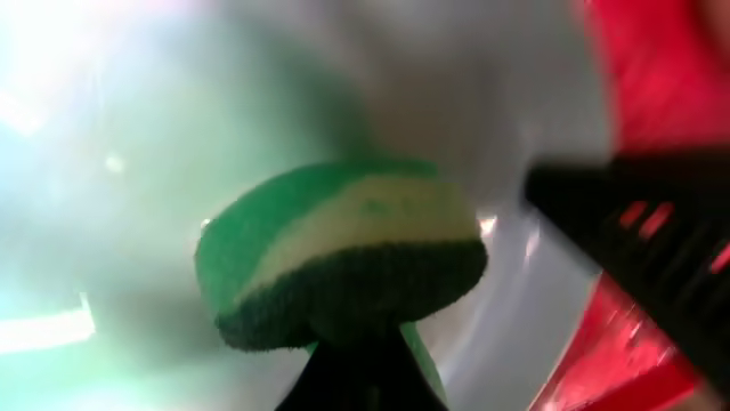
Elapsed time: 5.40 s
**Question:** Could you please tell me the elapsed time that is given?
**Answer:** 5.40 s

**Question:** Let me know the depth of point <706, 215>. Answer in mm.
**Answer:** 78 millimeters

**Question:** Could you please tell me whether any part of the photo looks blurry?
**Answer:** Yes, much of the photo looks blurry.

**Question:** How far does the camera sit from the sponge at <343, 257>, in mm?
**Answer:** 71 millimeters

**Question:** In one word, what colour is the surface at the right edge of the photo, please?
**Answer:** Red

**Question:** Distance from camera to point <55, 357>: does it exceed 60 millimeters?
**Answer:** yep

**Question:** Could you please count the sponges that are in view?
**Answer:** There is one sponge in view.

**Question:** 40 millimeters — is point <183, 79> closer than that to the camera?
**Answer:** nope

